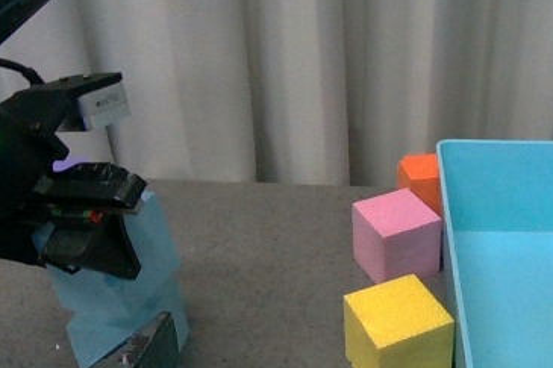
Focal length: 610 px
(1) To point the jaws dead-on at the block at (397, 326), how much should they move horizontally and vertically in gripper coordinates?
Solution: right 0.015 m, down 0.213 m
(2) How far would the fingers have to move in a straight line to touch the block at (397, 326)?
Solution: ~0.316 m
